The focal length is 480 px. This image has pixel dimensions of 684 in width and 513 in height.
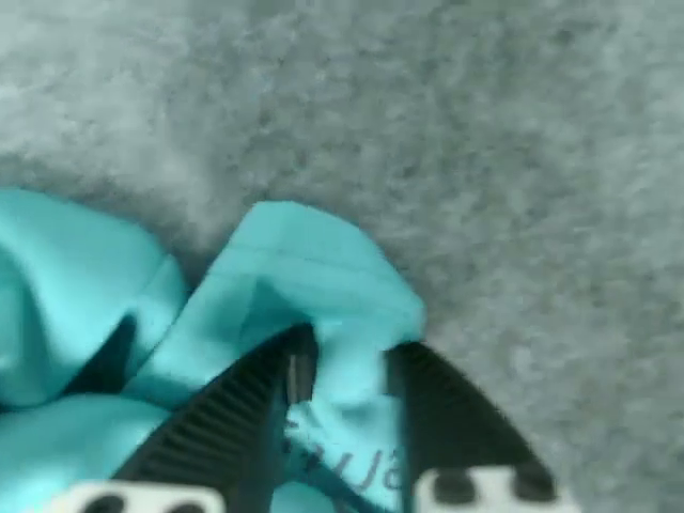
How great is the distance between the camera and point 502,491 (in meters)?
0.07

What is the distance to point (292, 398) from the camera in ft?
0.39

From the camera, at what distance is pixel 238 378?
0.352 feet

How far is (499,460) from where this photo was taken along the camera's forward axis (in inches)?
3.29

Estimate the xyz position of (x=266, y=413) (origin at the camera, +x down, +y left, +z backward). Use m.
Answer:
(0.032, 0.015, -0.099)

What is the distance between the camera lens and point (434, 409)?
97 millimetres

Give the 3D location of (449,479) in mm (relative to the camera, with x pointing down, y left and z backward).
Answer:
(36, -18, -78)

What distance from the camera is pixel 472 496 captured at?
75mm

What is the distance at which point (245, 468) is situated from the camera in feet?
0.28

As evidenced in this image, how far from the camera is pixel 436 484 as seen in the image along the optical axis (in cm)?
7.7

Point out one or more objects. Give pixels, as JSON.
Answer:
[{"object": "teal shirt", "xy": [300, 258]}]

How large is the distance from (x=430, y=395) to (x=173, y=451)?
0.169ft
